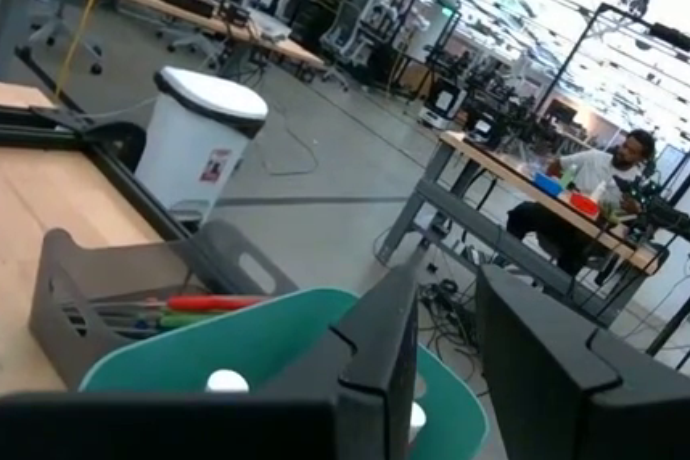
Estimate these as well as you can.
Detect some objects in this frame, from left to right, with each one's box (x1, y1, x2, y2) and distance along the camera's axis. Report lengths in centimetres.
1. gray plastic bin: [29, 220, 298, 389], 37.2 cm
2. white trash can: [135, 66, 269, 222], 201.8 cm
3. red pen: [166, 296, 267, 312], 46.1 cm
4. office chair: [320, 2, 362, 90], 536.7 cm
5. blue plastic bin: [534, 172, 563, 198], 265.0 cm

